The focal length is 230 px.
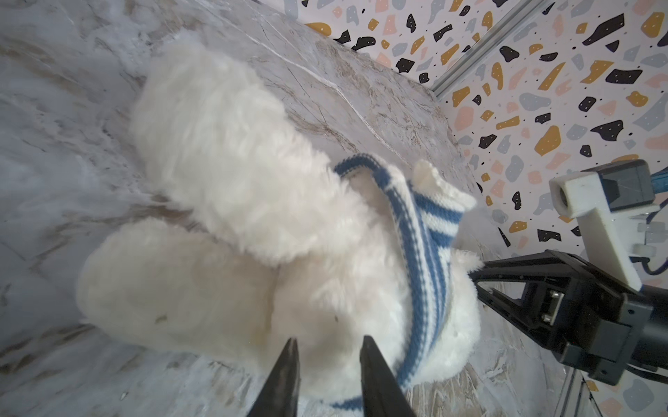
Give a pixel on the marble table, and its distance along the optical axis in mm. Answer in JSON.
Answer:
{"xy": [362, 89], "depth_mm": 435}

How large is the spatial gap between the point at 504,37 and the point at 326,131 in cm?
59.7

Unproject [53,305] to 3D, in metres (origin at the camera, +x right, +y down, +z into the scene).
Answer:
(-0.159, 0.046, 0.135)

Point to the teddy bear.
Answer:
[224, 203]

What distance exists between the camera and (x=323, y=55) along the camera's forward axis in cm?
40.1

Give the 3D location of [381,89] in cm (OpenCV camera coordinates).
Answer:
(10.7, -24.9, 48.3)

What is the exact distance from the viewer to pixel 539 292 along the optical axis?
7.90 inches

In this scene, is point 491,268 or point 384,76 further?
point 384,76

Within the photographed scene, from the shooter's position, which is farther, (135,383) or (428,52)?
(428,52)

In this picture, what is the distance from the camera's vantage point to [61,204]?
5.98 inches

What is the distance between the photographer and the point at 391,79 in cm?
52.9

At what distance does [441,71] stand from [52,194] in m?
0.807

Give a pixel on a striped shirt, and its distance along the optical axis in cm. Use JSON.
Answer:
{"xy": [423, 260], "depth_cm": 10.4}

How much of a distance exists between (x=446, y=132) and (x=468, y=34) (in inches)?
8.74

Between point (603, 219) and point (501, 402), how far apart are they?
0.969 feet

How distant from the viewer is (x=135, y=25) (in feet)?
0.741

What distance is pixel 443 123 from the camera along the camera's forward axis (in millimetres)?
619

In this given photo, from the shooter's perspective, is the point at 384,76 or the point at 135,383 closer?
the point at 135,383

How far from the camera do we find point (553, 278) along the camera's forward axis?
19.5cm

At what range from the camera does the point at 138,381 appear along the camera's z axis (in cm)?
14.3
